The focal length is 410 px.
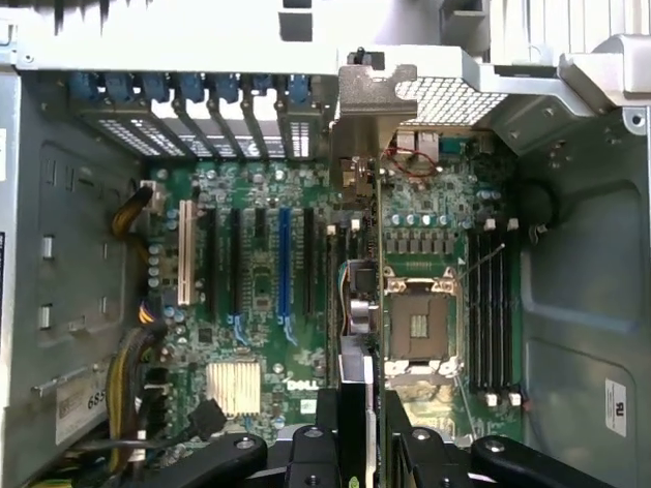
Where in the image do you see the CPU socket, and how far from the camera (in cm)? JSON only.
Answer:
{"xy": [419, 326], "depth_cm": 34.9}

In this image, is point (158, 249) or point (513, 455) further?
point (158, 249)

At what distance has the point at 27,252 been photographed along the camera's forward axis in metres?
0.208

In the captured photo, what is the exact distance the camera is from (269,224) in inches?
13.81

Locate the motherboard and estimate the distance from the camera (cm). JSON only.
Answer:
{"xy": [254, 336], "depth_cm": 34.5}

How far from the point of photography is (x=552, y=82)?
227 mm

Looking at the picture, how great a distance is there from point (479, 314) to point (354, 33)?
0.925 feet

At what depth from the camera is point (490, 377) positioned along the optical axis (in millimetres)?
349

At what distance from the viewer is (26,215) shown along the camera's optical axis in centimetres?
20.7

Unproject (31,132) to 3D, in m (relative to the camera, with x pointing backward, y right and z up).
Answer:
(-0.212, -0.154, 0.058)

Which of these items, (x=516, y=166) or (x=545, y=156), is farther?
(x=516, y=166)

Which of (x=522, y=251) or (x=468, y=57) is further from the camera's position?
(x=522, y=251)

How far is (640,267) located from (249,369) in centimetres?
28.0

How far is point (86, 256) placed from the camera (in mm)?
264

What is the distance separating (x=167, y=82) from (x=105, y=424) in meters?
0.241

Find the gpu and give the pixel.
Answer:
[370,119]

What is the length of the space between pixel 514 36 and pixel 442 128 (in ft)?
0.501

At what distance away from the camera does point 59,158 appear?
0.769ft

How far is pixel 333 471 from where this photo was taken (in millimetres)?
81

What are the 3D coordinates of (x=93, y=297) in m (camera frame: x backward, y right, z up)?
(-0.273, -0.157, -0.036)
